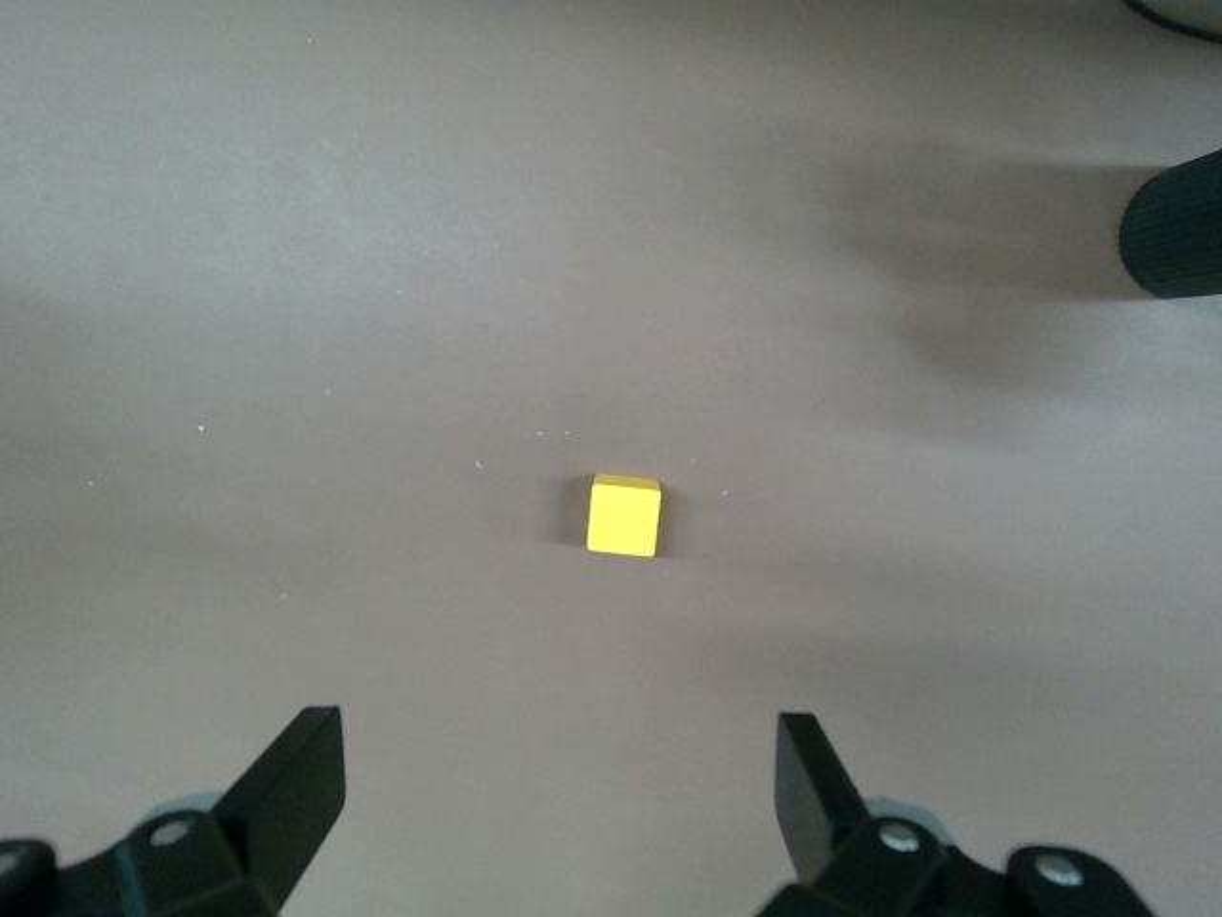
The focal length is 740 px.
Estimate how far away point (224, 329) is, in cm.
56.3
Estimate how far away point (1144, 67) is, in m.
0.523
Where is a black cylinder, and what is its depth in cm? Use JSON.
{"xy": [1173, 230], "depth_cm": 48.0}
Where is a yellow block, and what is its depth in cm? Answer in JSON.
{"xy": [623, 518], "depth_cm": 53.6}
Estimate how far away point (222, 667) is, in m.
0.606
